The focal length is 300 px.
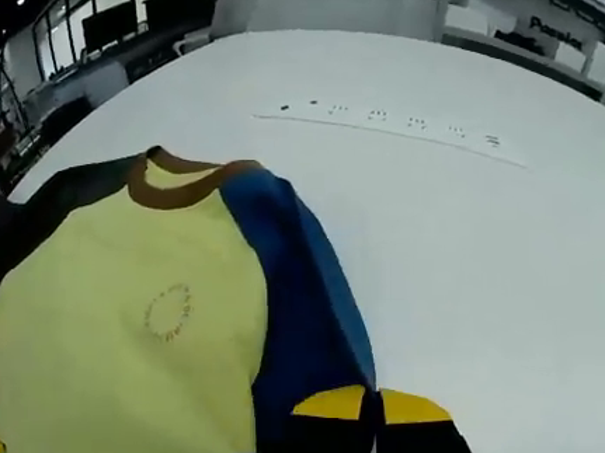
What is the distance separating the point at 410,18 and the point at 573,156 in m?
2.26

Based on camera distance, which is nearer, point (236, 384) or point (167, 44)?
point (236, 384)

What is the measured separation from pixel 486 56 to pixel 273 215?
0.79 meters

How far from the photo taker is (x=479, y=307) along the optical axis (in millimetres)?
136

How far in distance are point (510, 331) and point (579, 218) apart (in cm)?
15.5

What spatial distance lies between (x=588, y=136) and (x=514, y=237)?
1.208 feet

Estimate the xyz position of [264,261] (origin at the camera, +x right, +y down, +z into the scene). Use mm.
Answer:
(-20, 18, 157)

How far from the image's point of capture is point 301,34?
0.69 meters

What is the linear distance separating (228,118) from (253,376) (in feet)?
0.91

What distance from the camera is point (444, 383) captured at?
4.41 inches

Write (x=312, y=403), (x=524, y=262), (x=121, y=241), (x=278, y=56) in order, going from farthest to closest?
1. (x=278, y=56)
2. (x=121, y=241)
3. (x=524, y=262)
4. (x=312, y=403)

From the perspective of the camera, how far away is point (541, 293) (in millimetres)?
135

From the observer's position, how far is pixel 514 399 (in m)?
0.10

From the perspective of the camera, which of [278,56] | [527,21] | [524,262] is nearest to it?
[524,262]

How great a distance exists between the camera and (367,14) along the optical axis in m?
0.78

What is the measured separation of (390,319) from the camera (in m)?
0.14

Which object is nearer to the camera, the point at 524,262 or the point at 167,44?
the point at 524,262

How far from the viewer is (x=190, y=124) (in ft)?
1.05

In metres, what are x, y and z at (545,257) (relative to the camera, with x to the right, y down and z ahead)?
(0.164, 0.018, 0.152)

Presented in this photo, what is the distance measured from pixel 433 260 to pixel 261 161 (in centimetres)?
15.7

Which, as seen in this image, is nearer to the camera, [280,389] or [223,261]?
[280,389]

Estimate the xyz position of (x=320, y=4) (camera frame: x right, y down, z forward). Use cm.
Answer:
(1.3, -76.0, 80.8)

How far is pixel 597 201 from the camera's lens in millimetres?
189
